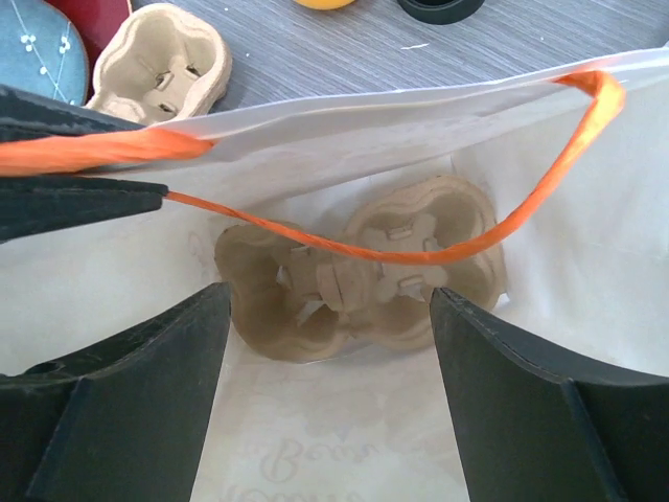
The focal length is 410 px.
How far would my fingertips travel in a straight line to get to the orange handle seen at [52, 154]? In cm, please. 10.2
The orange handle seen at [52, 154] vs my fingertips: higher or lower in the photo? higher
